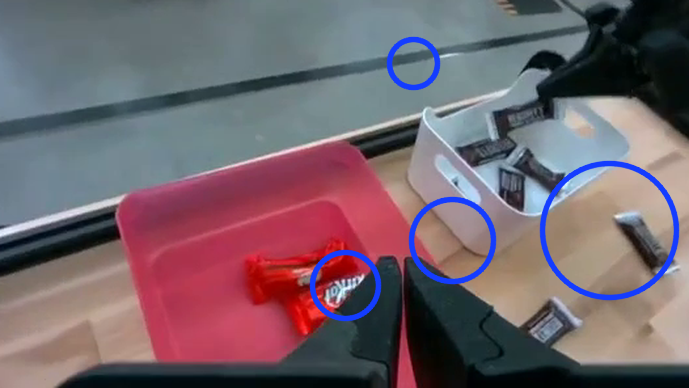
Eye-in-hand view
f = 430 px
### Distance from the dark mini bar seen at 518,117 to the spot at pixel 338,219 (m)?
My estimate is 0.241 m.

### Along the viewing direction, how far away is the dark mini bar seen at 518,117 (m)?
Approximately 0.468 m.

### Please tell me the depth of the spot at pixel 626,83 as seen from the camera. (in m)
I'd say 0.360 m.

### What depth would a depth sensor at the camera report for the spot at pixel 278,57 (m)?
1.936 m or so.

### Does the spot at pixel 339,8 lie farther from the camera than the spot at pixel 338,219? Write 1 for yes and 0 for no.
1

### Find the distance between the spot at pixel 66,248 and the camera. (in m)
It's 0.325 m away.

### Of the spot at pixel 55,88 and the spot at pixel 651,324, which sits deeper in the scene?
The spot at pixel 55,88 is further.

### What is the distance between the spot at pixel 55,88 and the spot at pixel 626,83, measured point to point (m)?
Approximately 1.792 m.

